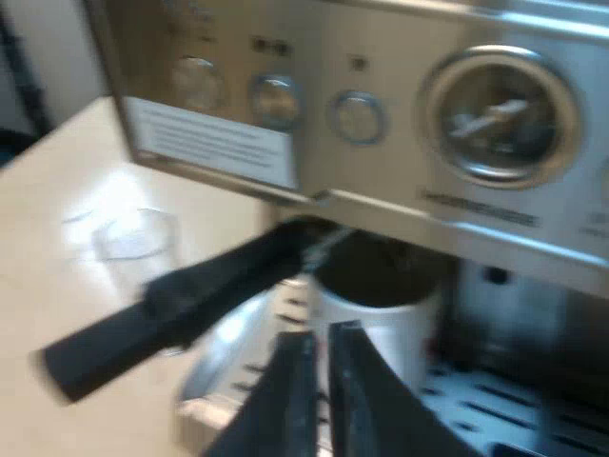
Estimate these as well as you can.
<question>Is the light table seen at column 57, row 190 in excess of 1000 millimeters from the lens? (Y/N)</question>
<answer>N</answer>
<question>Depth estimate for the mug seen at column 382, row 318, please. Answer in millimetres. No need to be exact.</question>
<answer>Roughly 296 millimeters.</answer>
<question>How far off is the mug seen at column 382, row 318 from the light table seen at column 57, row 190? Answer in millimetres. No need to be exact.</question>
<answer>That's roughly 443 millimeters.</answer>
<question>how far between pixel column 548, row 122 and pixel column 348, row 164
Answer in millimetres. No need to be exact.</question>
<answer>Around 69 millimeters.</answer>
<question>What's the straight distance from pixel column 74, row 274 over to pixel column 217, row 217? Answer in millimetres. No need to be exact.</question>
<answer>Just about 140 millimeters.</answer>
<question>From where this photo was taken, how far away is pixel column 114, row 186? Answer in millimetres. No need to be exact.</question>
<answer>It's about 615 millimeters away.</answer>
